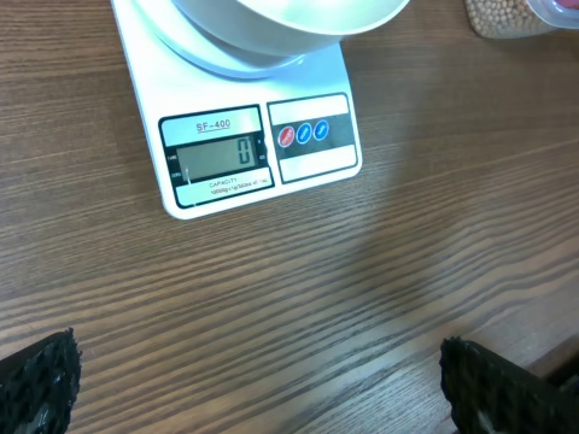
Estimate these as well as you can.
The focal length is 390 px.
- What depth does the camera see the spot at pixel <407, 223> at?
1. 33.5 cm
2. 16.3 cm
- 1
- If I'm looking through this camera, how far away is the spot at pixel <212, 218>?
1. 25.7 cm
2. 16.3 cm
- 1
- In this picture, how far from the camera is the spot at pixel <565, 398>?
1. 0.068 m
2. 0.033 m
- 1
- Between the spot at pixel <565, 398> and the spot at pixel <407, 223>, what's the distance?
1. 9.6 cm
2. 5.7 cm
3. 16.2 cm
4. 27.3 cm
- 4
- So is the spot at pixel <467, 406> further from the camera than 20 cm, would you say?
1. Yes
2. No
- 2
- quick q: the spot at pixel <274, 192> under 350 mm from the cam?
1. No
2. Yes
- 2
